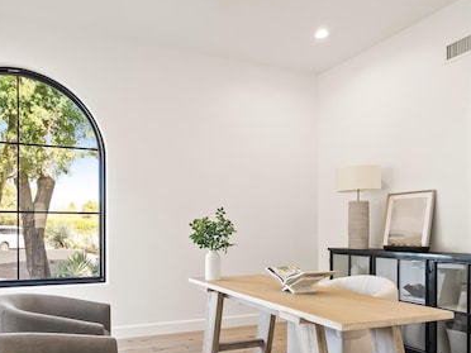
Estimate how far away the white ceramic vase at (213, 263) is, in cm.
320.1
